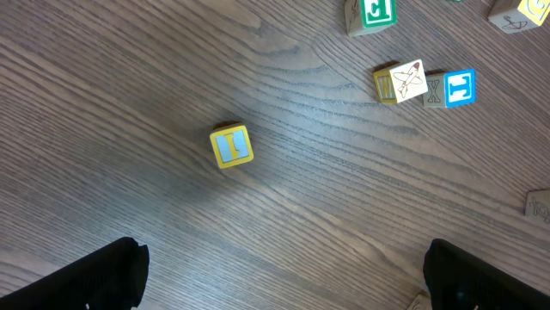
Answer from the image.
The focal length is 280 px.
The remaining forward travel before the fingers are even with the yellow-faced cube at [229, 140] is 0.135 m.
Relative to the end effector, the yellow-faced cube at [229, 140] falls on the left.
